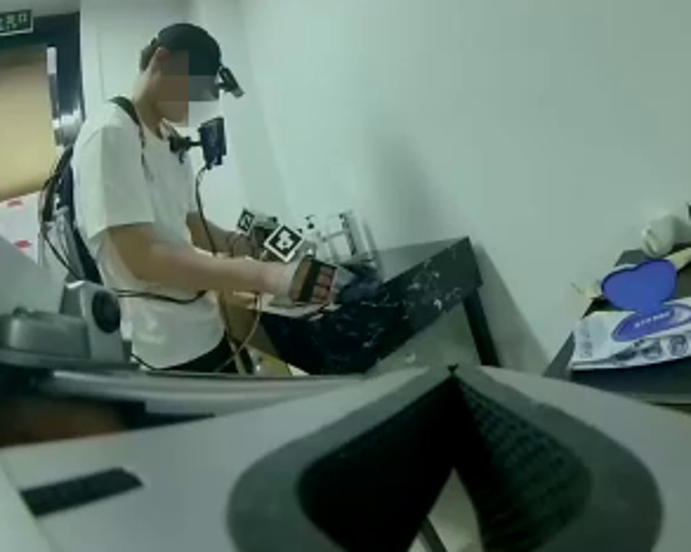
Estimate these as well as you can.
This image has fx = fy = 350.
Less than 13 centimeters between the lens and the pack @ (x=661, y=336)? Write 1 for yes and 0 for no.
0
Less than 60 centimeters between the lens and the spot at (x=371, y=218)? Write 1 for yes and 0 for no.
0
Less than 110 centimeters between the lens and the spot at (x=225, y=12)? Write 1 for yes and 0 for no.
0
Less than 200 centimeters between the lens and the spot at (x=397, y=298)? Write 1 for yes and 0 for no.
1
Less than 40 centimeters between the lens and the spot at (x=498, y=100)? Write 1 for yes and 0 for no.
0
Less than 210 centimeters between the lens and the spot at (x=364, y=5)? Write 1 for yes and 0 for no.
1
